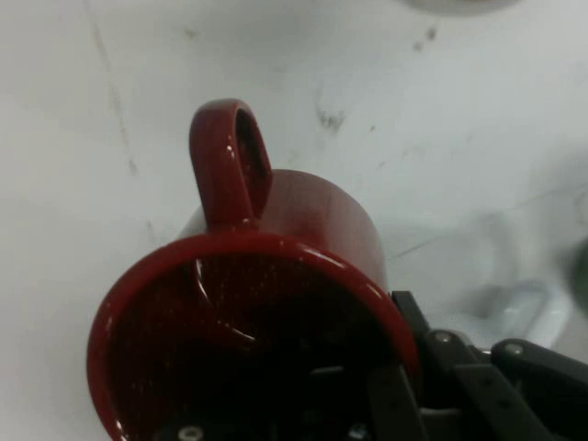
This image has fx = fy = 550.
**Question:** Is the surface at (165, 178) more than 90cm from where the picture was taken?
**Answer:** no

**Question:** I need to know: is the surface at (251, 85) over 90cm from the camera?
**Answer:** no

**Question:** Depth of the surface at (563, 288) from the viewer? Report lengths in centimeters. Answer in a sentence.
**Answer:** I'd estimate 37.2cm.

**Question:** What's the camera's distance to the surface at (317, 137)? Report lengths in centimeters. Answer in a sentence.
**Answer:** I'd say 38.6cm.

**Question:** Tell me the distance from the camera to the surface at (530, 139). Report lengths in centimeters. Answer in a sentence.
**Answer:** Its depth is about 36.7cm.

